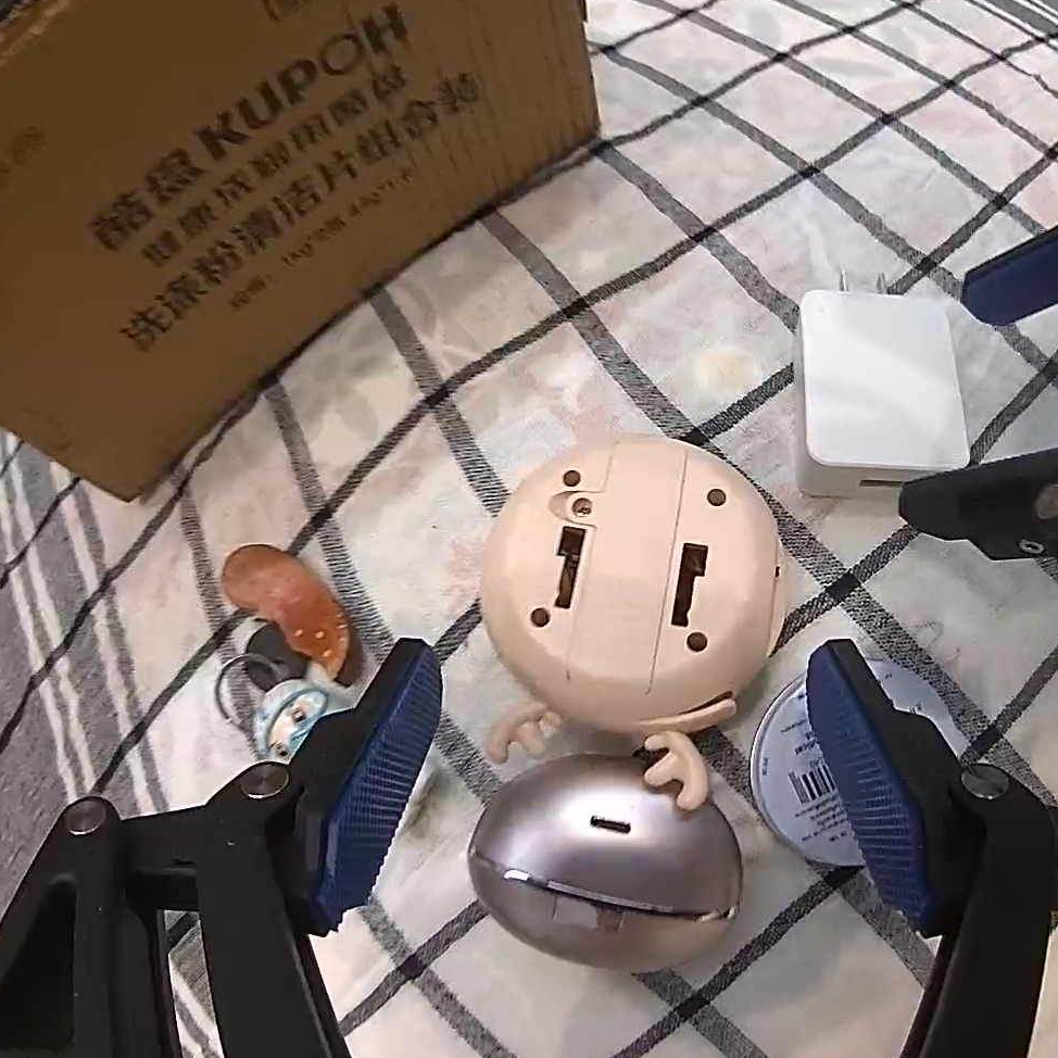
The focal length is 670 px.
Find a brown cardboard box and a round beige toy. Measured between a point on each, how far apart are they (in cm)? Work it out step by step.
Brown cardboard box: pixel (319, 52), depth: about 13.9 cm
Round beige toy: pixel (633, 563), depth: about 14.1 cm
Difference in the image plane: about 15.6 cm
Depth difference = 14.1 - 13.9 = 0.2 cm
Total distance = sqrt(difference in the image plane^2 + depth difference^2) = sqrt(15.6^2 + 0.2^2) = 15.6 cm
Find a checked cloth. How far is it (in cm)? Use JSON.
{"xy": [845, 82], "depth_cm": 24.2}
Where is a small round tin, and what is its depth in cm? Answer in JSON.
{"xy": [796, 797], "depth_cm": 13.3}
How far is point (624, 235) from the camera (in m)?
0.22
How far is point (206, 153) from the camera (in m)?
0.14
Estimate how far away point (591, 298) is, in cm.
20.9
